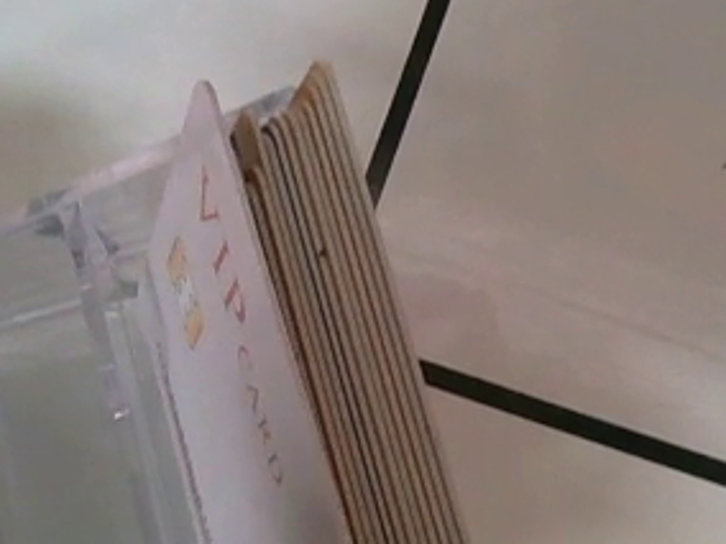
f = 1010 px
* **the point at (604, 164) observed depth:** 6.7in
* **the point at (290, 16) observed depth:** 7.5in
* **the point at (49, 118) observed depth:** 7.7in
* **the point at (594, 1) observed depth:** 7.0in
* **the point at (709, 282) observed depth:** 6.4in
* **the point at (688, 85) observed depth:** 6.7in
